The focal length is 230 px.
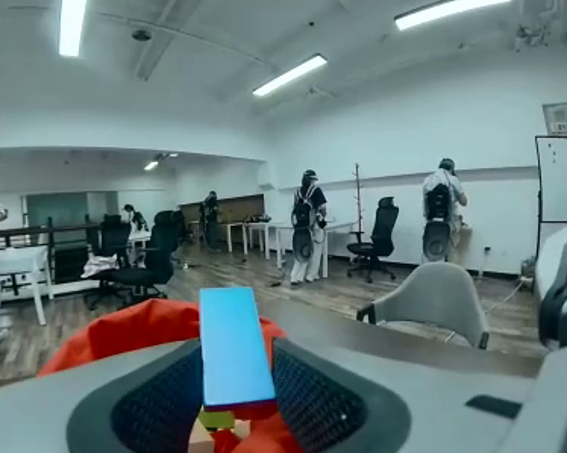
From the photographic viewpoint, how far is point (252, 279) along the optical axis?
3.316 m

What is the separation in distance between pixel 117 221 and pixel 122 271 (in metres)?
0.770

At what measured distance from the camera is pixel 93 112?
2361 mm

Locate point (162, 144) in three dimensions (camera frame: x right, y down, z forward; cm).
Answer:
(-190.5, -135.8, 324.1)

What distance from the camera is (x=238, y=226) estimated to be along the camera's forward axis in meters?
5.484

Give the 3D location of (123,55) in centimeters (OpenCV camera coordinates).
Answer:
(-213.5, -250.5, 227.8)

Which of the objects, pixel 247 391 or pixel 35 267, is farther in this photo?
pixel 35 267

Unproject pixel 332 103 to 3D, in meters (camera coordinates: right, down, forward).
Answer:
(0.950, -2.192, 3.916)

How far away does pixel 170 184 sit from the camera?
4.798 meters

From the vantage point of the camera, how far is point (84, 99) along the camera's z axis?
87.59 inches

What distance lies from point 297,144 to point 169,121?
2495mm

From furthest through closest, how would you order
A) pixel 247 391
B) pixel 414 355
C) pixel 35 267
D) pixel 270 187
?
pixel 270 187
pixel 35 267
pixel 414 355
pixel 247 391

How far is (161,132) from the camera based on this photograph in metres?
3.191

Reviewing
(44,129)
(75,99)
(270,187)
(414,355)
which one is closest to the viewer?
(414,355)

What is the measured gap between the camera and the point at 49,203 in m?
3.294

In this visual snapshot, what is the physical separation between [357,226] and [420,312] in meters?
3.139

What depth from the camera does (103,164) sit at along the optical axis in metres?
4.028

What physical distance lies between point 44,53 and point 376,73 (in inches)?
190.68

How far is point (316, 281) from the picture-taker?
10.785ft

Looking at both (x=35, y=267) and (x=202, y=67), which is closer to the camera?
(x=35, y=267)

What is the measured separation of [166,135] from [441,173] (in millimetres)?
3881

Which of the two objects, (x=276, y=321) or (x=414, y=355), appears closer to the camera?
(x=414, y=355)

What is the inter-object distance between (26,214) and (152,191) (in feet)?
9.553
